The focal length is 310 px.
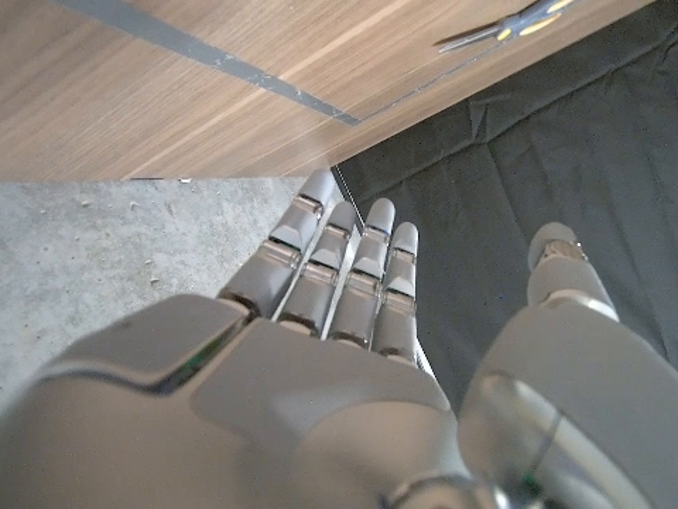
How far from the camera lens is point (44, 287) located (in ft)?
1.055

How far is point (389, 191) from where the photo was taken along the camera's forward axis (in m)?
0.843

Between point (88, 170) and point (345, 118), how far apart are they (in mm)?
322

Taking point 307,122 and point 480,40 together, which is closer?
point 480,40

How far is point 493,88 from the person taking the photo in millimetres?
686

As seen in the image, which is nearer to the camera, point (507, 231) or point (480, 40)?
point (480, 40)

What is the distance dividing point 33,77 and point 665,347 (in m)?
1.127

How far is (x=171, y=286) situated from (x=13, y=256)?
13.5cm

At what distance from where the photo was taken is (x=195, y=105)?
309 mm

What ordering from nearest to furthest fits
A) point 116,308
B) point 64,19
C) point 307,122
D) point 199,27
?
point 64,19 → point 199,27 → point 116,308 → point 307,122

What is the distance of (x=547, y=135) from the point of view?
66.2 cm

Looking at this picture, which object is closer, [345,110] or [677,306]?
[345,110]

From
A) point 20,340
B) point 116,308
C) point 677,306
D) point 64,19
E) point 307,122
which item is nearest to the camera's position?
point 64,19

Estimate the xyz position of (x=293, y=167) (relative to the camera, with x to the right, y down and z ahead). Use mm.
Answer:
(-89, -168, 688)

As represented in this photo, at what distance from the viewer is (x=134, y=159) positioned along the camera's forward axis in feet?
1.213

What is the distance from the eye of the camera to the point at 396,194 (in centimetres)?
83.8

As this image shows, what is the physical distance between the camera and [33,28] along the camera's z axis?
18.5 cm

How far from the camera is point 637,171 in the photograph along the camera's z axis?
0.607 metres

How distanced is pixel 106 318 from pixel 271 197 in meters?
0.372

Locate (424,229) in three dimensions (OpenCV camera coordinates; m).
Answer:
(0.237, -0.062, 0.831)

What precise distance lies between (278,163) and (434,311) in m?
0.564

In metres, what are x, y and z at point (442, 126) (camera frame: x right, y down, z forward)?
(0.259, -0.290, 0.749)

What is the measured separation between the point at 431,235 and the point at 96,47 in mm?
735
